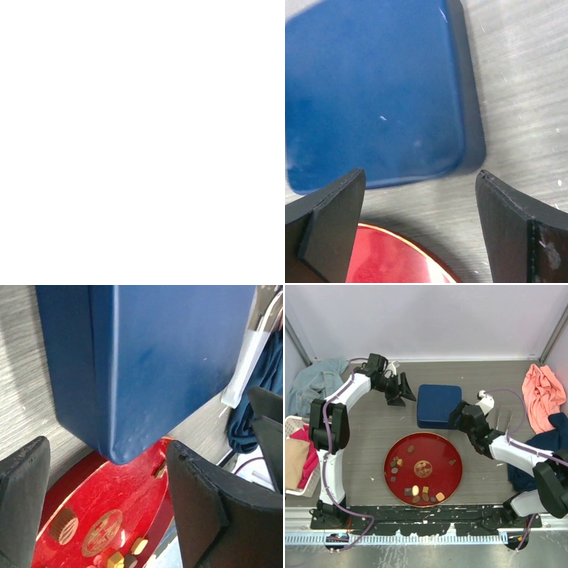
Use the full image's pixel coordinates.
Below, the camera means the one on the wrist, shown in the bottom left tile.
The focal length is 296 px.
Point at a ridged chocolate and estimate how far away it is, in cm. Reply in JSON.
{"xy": [61, 530], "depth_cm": 28.8}
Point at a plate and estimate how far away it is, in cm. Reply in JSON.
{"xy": [95, 496], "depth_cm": 32.9}
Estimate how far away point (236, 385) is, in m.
0.470
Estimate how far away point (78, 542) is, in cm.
34.5
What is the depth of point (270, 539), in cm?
5.4
